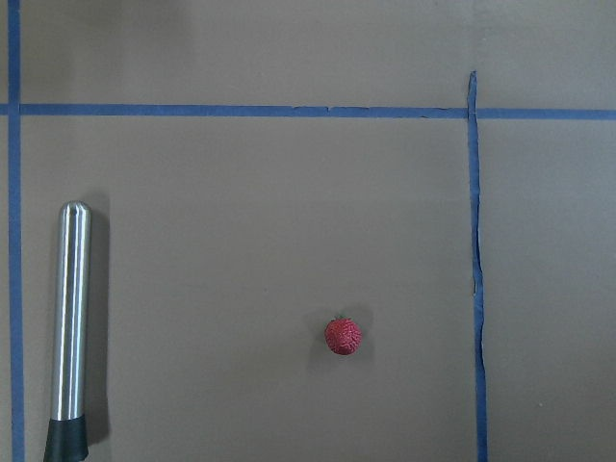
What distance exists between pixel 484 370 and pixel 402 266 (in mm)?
122

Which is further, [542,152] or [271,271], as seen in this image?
[542,152]

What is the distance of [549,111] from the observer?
0.422 m

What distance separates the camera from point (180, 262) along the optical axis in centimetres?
38.3

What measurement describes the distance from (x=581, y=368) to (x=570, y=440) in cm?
6.8

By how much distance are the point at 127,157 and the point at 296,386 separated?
0.245 meters

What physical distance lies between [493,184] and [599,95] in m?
0.139

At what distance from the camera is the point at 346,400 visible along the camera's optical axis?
39.5 cm

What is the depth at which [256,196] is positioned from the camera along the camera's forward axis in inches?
15.39

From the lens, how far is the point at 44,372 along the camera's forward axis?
1.210 ft

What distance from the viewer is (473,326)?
1.342 ft

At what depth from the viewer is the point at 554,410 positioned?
1.363 ft

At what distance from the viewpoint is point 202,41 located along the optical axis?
389 millimetres

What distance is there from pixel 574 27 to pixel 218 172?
1.196 ft

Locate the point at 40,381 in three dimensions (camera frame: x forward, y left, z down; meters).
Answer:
(0.368, 0.221, 0.122)

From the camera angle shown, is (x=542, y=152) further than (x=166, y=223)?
Yes

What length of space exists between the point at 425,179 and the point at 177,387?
0.931ft

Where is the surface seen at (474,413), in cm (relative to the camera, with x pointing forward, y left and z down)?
(40.7, -15.2, 16.4)

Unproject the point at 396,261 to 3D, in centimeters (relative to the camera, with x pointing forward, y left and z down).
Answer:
(40.3, -7.9, 2.5)

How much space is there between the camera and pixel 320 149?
0.398m

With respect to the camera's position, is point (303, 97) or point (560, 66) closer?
point (303, 97)
